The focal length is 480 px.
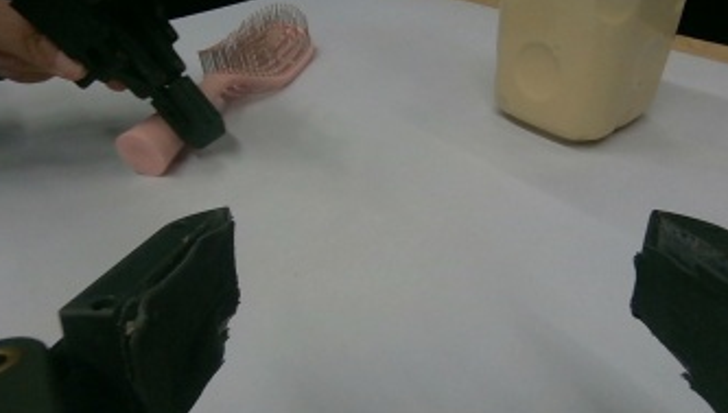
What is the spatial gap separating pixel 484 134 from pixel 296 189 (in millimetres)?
124

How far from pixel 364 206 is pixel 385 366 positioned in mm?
98

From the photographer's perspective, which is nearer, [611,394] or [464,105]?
[611,394]

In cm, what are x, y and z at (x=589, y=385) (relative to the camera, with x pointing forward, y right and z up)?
(16.2, 7.9, -6.3)

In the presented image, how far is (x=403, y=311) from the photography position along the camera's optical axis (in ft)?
0.646

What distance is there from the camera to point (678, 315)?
7.9 cm

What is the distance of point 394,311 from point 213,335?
0.395ft

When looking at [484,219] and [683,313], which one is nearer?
[683,313]

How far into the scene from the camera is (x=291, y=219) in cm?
25.1

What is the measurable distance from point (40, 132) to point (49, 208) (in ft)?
0.373

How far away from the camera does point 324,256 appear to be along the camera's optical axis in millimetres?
227

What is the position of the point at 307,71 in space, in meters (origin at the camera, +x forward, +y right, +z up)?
(0.406, -0.048, 0.115)

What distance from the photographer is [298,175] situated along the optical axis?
283 mm

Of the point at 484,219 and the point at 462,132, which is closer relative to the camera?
the point at 484,219

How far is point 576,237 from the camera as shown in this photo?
0.220 metres

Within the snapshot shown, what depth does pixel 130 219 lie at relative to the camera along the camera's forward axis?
265mm

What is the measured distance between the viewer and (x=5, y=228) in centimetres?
27.1

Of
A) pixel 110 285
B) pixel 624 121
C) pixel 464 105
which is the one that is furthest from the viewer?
pixel 464 105

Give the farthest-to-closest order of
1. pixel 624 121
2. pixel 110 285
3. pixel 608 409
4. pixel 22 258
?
1. pixel 624 121
2. pixel 22 258
3. pixel 608 409
4. pixel 110 285

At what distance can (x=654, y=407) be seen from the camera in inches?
6.05

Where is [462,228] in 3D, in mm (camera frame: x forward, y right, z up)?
(234, 49, -11)

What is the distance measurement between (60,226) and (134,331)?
24.5cm
